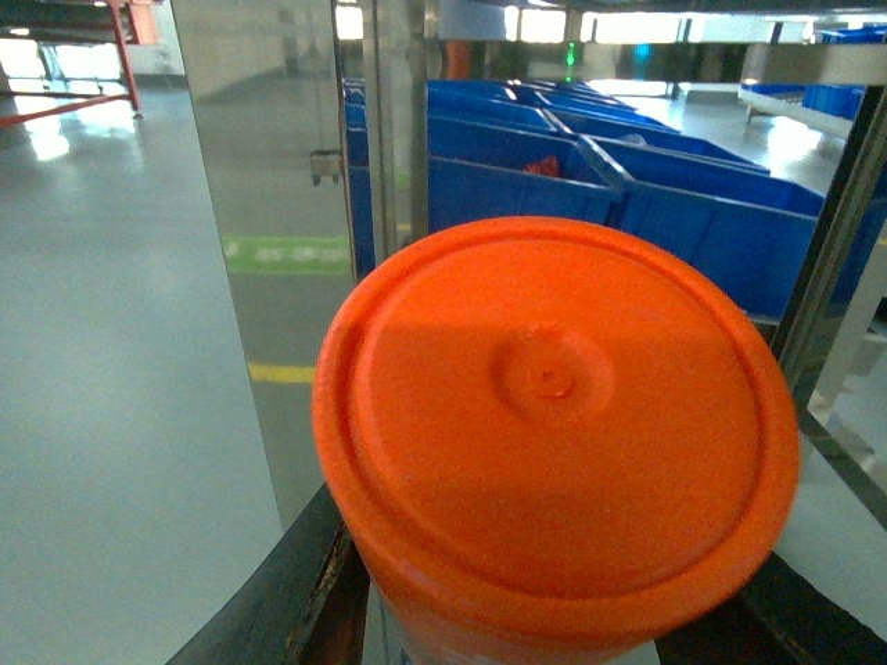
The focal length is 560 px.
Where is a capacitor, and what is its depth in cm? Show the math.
Location: (555, 431)
Edge pixels: (348, 528), (760, 336)
Span in pixels = sqrt((760 - 348)^2 + (528 - 336)^2) = 455 px
True span ≈ 5.2 cm
Depth = focal length * true span / span in pixels = 560 * 5.2 / 455 = 6.4 cm
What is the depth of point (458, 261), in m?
0.066
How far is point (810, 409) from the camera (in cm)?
79.2
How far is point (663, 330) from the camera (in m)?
0.064
